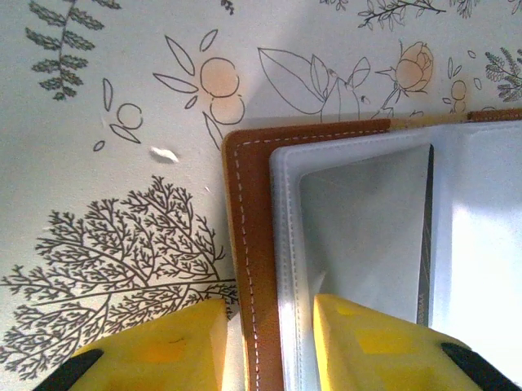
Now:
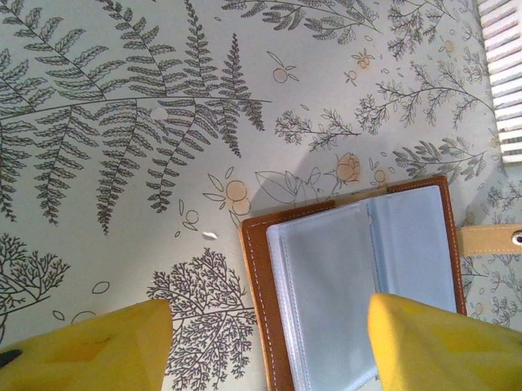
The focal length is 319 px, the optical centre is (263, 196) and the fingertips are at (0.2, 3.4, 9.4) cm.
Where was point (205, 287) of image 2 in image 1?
[151, 243]
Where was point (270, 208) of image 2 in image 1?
[279, 119]
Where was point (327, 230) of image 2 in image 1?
[370, 168]
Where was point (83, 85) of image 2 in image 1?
out of view
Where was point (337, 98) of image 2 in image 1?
out of view
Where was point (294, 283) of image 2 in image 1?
[307, 248]
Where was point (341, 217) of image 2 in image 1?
[395, 149]
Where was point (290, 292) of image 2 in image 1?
[298, 262]
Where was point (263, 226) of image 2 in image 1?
[265, 146]
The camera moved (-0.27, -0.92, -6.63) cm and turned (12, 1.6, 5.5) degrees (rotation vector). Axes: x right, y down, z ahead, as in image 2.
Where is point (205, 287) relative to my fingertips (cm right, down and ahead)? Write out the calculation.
Match in image 1: (151, 243)
Lens distortion: small
Without the rotation = (151, 243) rotated by (-12, -1.6, -5.5) degrees = (143, 327)
Parallax in x = 143 - 205 = -62 px
Pixels from centre = 143 - 263 = -120 px
Depth = (focal length · move right - pixels from centre · move ahead) / parallax = (319 · (-0.27) - (-120) · (-6.63)) / (-62) = (-86.13 - 795.6) / (-62) = -881.73 / (-62) = 14.2 cm
Right of the camera = (x - centre x) · depth / focal length = (205 - 263) · 14.2 / 319 = -2.6 cm
Down from the camera = (y - centre y) · depth / focal length = (287 - 196) · 14.2 / 319 = 4.1 cm
From the fingertips = (right, down, depth) - fingertips = (-2.6, 4.1, 14.2) - (0.2, 3.4, 9.4) = (-2.8, 0.7, 4.8) cm
Is that point where the fingertips would close? no
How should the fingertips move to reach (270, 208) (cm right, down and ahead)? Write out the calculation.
Match in image 1: (279, 119)
Lens distortion: small
Without the rotation = (279, 119) rotated by (-12, -1.6, -5.5) degrees = (266, 186)
Parallax in y = 186 - 208 = -22 px
Pixels from centre = 186 - 196 = -10 px
Depth = (focal length · move down - pixels from centre · move ahead) / parallax = (319 · (-0.92) - (-10) · (-6.63)) / (-22) = (-293.48 - 66.3) / (-22) = -359.78 / (-22) = 16.4 cm
Right of the camera = (x - centre x) · depth / focal length = (270 - 263) · 16.4 / 319 = 0.4 cm
Down from the camera = (y - centre y) · depth / focal length = (208 - 196) · 16.4 / 319 = 0.6 cm
From the fingertips = (right, down, depth) - fingertips = (0.4, 0.6, 16.4) - (0.2, 3.4, 9.4) = (0.2, -2.8, 7.0) cm
Is that point where the fingertips would close? no
